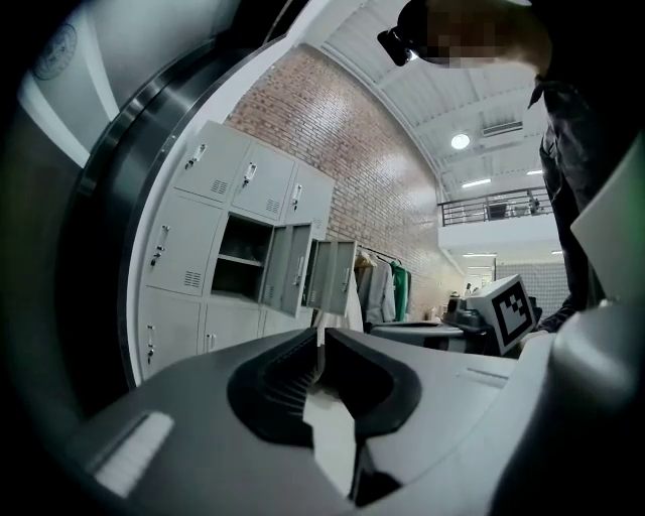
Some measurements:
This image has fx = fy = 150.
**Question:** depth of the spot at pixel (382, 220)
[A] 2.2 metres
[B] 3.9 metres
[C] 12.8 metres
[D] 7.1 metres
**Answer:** A

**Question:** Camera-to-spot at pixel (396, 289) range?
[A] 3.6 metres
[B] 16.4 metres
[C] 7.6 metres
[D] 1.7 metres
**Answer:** D

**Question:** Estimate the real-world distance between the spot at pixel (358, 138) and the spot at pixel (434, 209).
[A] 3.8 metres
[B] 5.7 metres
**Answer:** A

